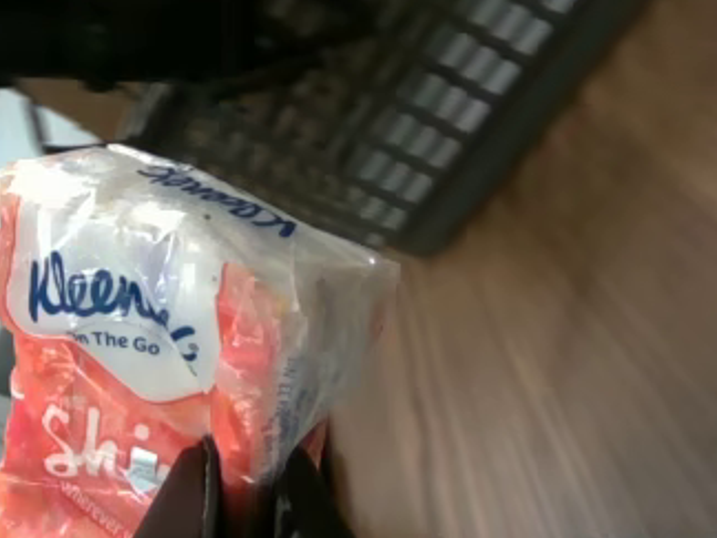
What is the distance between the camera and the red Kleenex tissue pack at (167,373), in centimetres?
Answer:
9.9
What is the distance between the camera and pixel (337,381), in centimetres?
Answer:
9.9
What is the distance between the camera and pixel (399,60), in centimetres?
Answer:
53.2
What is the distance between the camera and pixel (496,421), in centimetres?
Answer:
49.0
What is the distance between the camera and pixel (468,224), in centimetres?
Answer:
62.0
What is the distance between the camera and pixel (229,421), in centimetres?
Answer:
8.6
